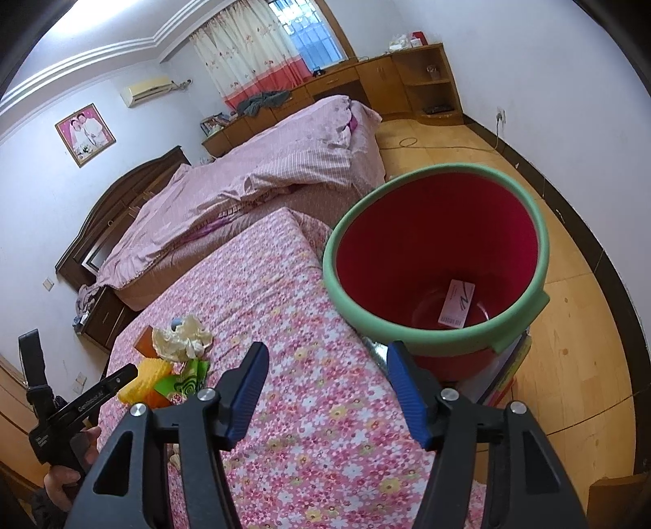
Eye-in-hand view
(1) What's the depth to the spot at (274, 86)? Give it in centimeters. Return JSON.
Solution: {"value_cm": 244.5}
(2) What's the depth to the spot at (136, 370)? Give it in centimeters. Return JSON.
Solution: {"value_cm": 21.6}
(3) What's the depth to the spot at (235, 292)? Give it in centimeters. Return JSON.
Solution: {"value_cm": 33.5}
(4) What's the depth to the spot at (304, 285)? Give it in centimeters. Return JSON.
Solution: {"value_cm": 27.7}
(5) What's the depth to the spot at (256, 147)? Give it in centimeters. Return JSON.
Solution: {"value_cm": 145.9}
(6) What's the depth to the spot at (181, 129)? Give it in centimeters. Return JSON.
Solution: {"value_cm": 249.9}
